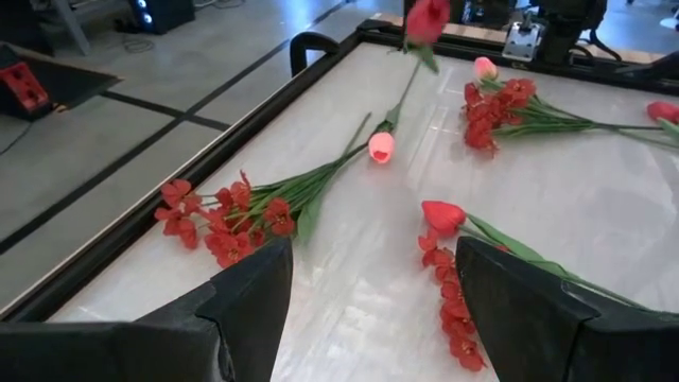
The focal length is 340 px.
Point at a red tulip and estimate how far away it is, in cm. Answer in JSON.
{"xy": [444, 215], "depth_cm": 33.6}
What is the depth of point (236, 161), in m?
0.43
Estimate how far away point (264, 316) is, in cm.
8.0
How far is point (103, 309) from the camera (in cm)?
29.4
